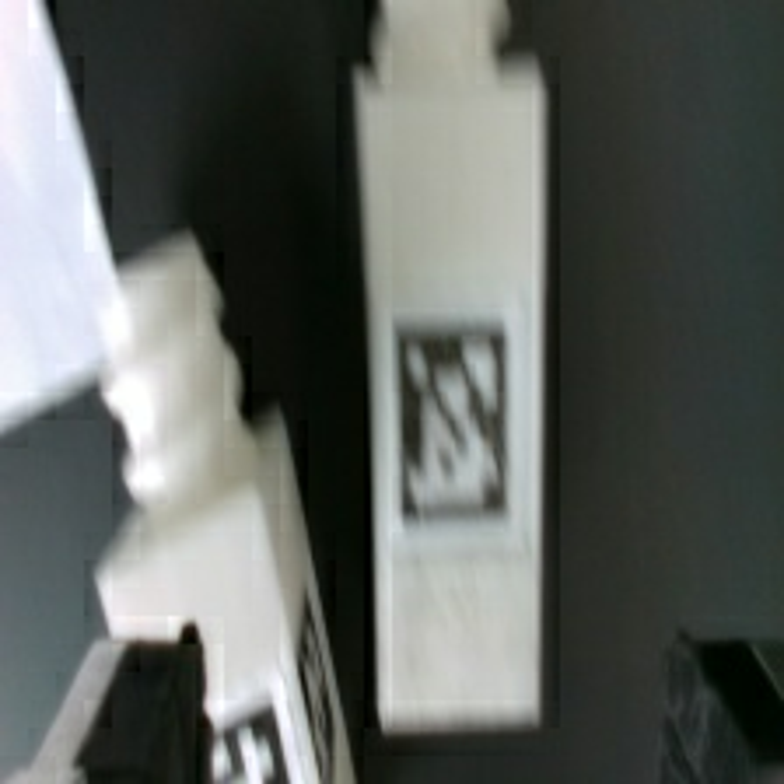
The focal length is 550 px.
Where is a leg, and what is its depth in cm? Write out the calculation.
Pixel: (456, 421)
Edge pixels: (372, 388), (540, 388)
Apparent size = 540 - 372 = 168 px
Actual size ≈ 3.1 cm
Depth = focal length × actual size / apparent size = 550 × 3.1 / 168 = 10.1 cm
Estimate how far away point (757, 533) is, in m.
0.14
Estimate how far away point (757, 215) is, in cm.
13.0
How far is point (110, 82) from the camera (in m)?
0.12
